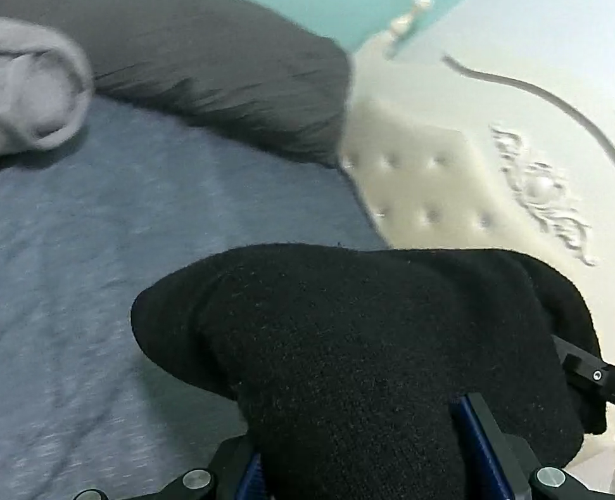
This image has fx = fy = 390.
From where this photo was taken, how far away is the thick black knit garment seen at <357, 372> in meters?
Approximately 0.088 metres.
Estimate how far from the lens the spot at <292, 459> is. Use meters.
Roughly 0.078 metres.
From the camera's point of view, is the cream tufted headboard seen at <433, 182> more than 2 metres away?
no
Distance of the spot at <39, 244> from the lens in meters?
The spot at <39, 244> sits about 0.406 metres away.
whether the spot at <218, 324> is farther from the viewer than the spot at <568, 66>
no
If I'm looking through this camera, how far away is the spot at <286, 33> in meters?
Around 0.803 metres.
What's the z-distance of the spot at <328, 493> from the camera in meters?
It's about 0.072 metres away.
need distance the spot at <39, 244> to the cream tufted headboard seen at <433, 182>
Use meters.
Looks like 0.800 metres.
